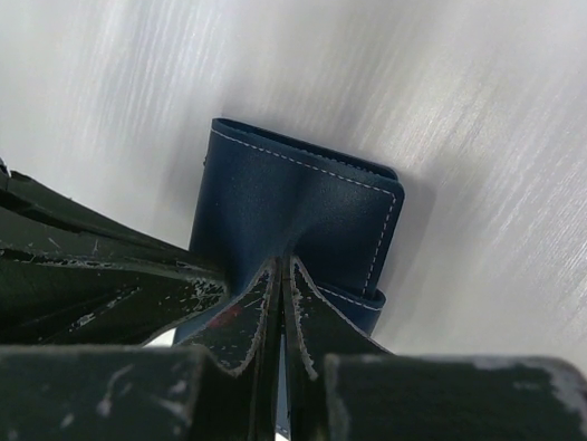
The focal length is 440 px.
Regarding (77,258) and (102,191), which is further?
(102,191)

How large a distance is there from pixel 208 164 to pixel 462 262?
99 millimetres

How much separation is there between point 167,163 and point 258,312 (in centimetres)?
11.6

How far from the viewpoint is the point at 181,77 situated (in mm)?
179

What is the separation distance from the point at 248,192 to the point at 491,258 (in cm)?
8.5

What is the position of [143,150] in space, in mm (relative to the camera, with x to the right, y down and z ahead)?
(-68, -32, 196)

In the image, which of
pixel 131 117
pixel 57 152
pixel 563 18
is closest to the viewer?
pixel 563 18

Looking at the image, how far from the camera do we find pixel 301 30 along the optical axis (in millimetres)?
152

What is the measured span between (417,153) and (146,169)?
12.1 centimetres

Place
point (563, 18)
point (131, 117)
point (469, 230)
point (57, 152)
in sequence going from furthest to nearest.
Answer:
point (57, 152), point (131, 117), point (469, 230), point (563, 18)

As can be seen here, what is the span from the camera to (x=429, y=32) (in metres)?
0.133

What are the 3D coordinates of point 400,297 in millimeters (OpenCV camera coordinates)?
(37, 27, 154)

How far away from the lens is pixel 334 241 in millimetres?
148

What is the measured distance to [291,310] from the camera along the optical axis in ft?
0.316

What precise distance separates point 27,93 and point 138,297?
154mm

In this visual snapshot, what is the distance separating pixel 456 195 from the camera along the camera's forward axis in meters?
0.139

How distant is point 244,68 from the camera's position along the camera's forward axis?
0.541ft

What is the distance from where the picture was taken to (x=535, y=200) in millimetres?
129

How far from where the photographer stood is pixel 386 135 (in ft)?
0.476

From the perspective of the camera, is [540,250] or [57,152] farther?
[57,152]

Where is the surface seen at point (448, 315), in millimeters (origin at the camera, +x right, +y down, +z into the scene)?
(52, 32, 147)

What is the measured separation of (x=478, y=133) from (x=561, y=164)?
2.5cm

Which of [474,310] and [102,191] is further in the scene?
[102,191]
